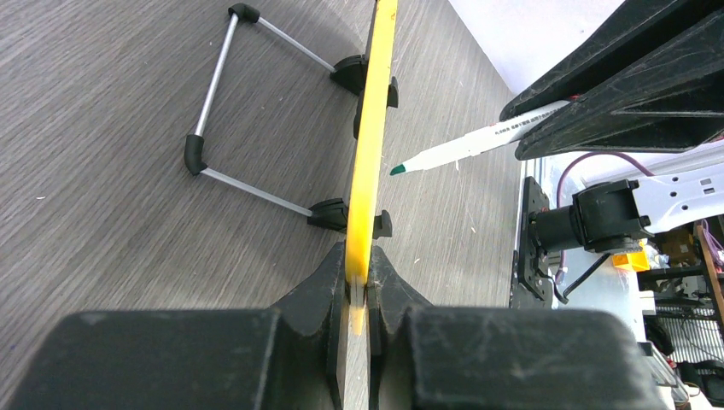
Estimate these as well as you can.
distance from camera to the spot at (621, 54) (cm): 14.0
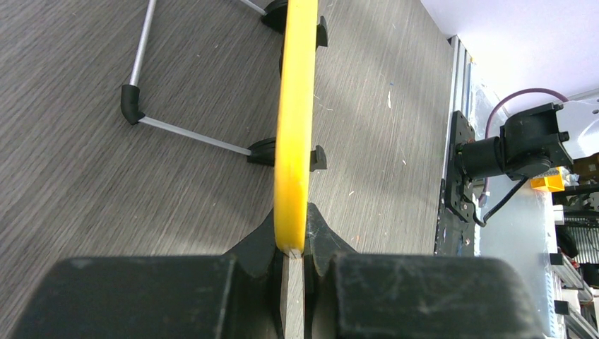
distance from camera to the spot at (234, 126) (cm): 25.6
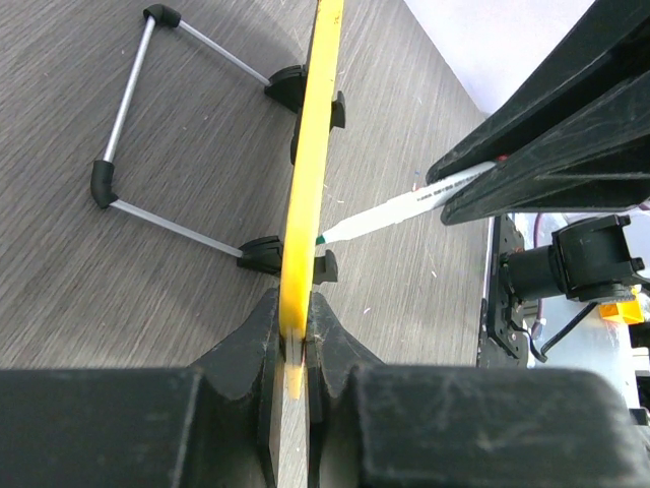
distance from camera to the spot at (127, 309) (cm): 22.7
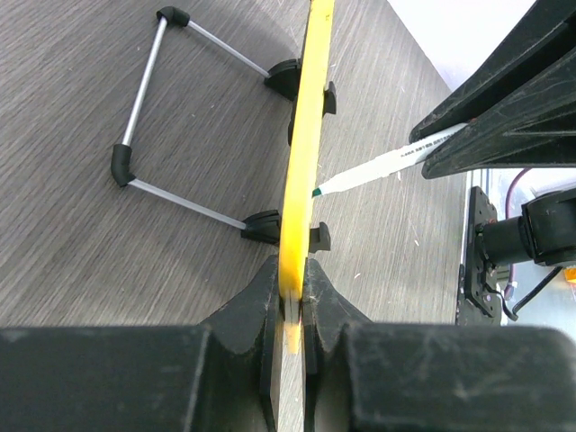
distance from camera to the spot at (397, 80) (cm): 53.6
